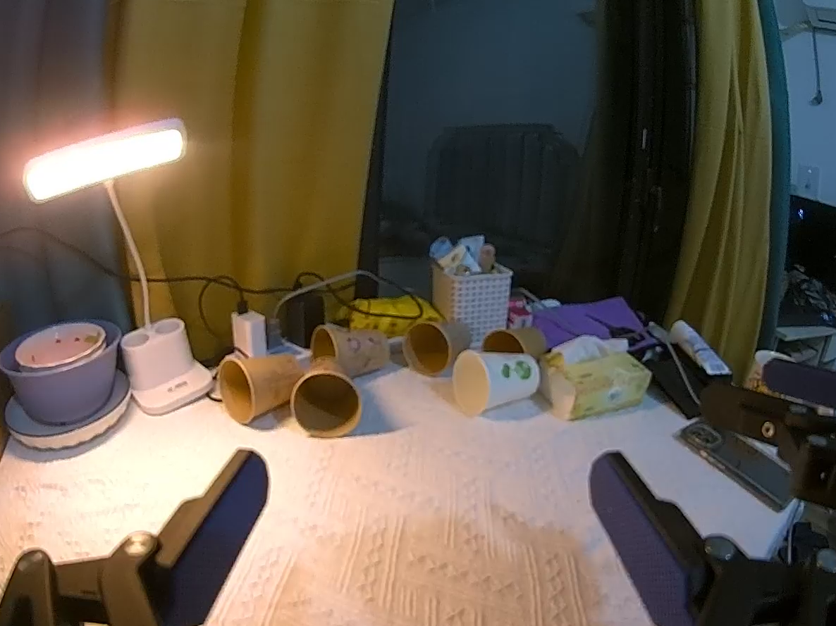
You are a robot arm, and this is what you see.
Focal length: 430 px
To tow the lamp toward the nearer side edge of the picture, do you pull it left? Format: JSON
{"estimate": "yes"}
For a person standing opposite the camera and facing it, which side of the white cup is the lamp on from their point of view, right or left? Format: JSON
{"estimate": "right"}
